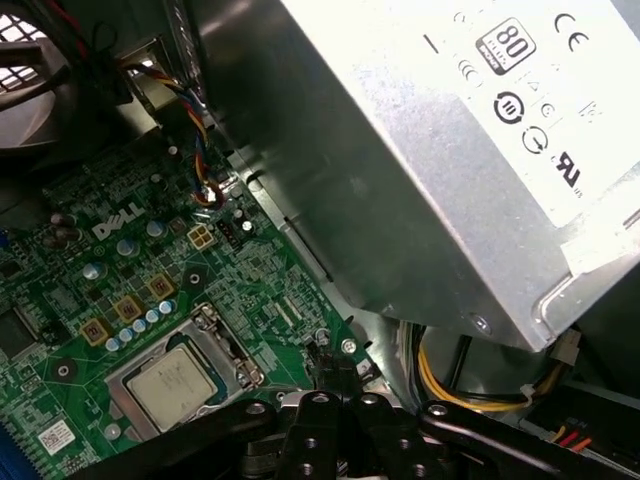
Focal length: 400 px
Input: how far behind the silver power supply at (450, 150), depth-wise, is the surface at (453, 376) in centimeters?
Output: Roughly 15.0 centimeters.
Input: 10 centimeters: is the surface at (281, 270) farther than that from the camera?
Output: Yes.
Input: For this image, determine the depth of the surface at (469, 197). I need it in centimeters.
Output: Roughly 7.5 centimeters.
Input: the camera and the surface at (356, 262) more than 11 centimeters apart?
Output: Yes.
